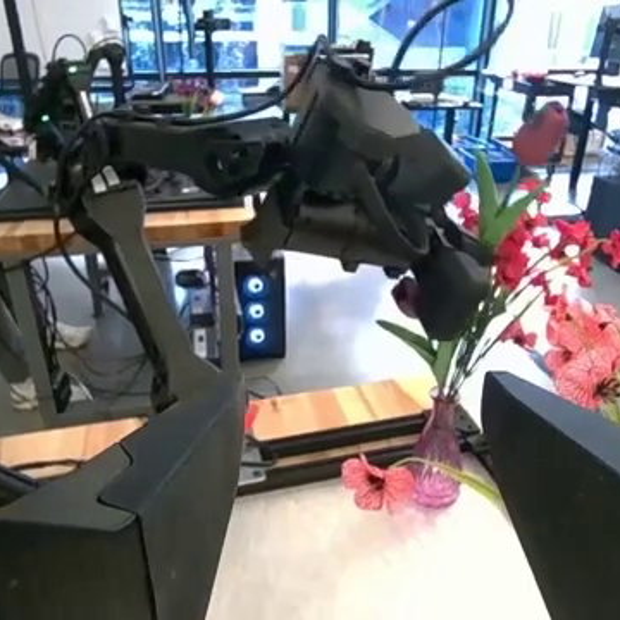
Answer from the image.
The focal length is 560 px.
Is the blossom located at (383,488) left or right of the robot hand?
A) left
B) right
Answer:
B
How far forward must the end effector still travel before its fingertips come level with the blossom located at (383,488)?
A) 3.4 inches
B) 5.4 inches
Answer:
B
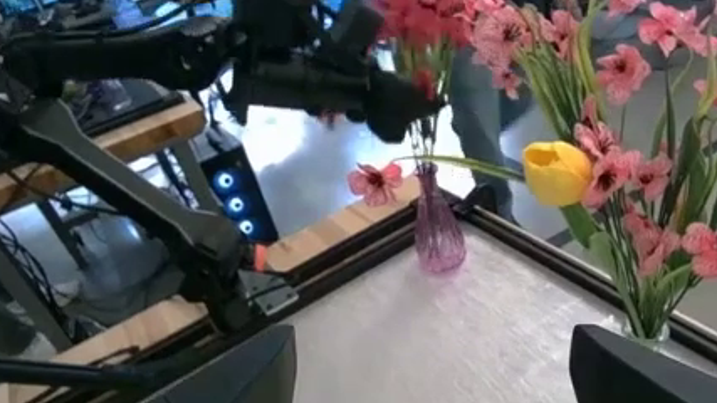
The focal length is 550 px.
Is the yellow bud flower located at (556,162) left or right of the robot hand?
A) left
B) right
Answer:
B
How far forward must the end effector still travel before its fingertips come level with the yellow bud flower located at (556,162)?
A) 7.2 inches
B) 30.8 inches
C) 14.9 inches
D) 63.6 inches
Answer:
A
